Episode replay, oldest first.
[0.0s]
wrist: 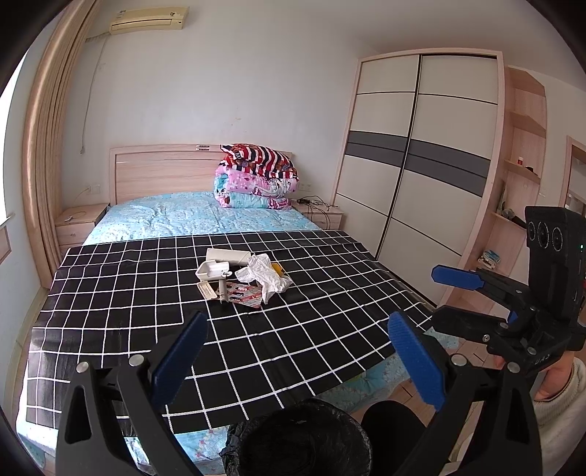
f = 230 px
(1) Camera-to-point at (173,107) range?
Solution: about 126.1 cm
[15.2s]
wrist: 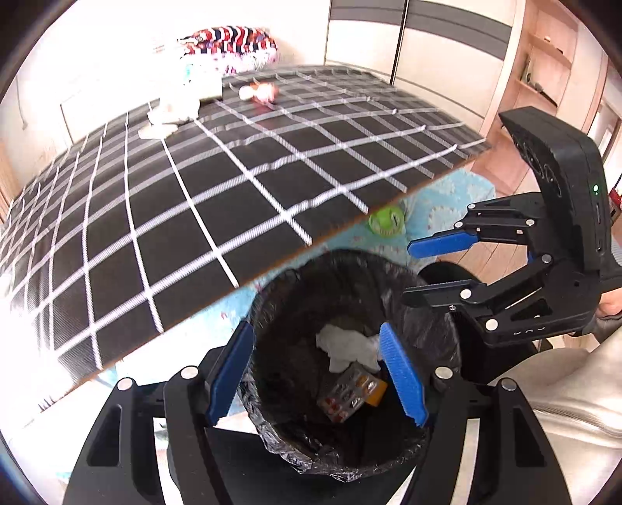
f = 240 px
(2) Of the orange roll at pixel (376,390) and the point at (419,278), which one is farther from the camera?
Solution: the orange roll at pixel (376,390)
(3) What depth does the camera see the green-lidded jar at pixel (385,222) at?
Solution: about 42.6 cm
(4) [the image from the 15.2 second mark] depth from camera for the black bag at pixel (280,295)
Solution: about 20.6 cm
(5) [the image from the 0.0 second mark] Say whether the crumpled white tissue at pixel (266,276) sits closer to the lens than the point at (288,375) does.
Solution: nope
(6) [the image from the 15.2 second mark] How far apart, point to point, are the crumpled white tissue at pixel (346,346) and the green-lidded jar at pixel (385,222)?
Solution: about 23.8 cm
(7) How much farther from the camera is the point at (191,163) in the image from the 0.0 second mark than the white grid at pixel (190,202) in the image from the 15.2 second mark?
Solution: 144.3 cm
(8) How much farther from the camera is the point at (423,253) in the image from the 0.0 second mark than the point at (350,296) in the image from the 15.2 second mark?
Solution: 127.2 cm
